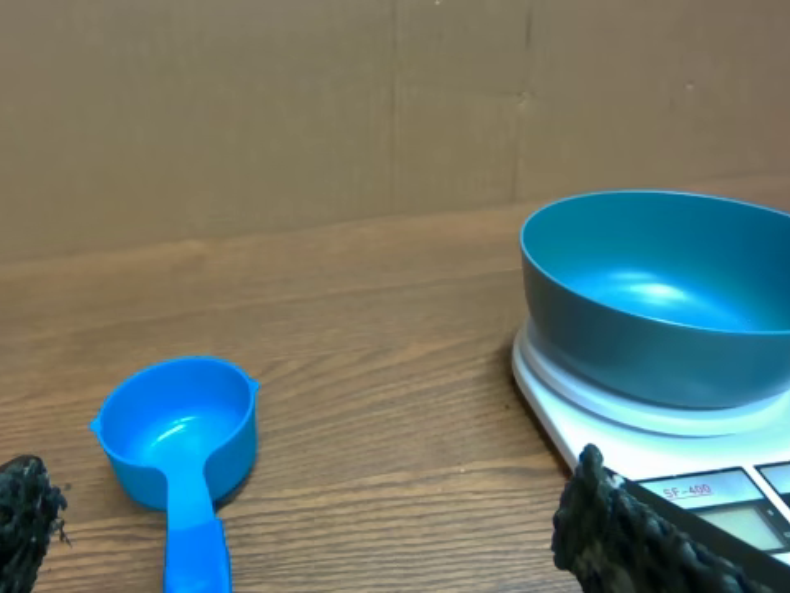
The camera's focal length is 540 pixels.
gripper-frame offset to the handle seen at column 195, row 557 (meters)? Digits only. Positive means right and up and forward.
[-0.048, -0.115, 0.075]
By how much, and which way, is the blue bowl seen at column 682, row 282 off to the side of the gripper (meters)? Digits only. Count right as positive.
0.244
Along the gripper's pointing direction, how far is the fingertip plane from the small blue plastic scoop (meters)? Digits only.
0.191
